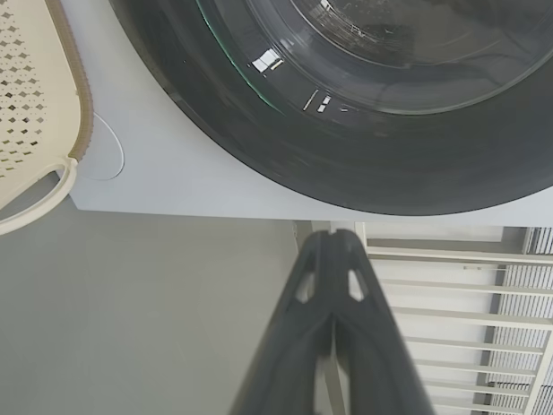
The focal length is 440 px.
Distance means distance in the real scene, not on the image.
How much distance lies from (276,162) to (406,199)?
122mm

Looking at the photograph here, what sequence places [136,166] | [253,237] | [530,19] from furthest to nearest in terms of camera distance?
[253,237], [136,166], [530,19]

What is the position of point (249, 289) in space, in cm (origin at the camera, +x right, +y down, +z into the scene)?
(-6.5, 21.2, 118.3)

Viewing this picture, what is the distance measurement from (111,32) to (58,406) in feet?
1.541

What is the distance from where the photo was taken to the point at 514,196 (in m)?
0.356

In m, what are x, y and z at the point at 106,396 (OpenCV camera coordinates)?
(-0.242, 0.272, 0.691)

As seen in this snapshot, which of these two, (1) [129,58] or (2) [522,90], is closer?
(2) [522,90]

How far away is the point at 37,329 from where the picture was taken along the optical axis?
56.7cm

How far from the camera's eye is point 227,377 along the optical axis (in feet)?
3.562

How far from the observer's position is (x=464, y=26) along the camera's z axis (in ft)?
1.086

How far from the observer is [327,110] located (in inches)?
14.56

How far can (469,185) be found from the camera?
14.15 inches

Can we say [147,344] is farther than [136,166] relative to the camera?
Yes

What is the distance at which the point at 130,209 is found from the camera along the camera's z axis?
55.9 cm

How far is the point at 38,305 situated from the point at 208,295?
0.442 metres

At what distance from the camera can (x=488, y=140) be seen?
0.336 metres

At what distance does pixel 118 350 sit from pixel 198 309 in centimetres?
24.2

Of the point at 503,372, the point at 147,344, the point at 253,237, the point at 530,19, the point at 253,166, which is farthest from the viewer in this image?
the point at 503,372

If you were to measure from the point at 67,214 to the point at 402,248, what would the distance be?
1.221 meters

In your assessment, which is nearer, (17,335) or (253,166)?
(253,166)

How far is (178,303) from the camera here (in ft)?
2.852

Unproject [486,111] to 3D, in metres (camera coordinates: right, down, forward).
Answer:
(0.170, -0.077, 0.329)

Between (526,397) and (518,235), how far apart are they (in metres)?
1.002
